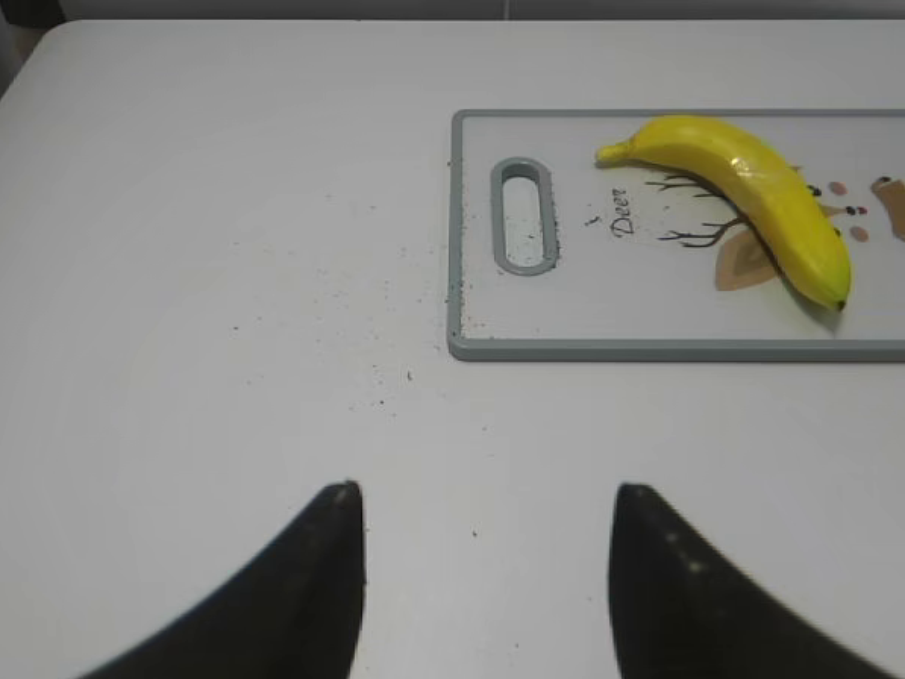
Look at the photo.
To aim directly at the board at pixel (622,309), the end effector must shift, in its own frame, down.
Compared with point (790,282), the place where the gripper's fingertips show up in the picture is lower.
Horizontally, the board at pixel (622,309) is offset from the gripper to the right.
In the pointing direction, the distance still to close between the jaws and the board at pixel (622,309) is 308mm.
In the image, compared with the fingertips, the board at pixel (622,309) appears higher.
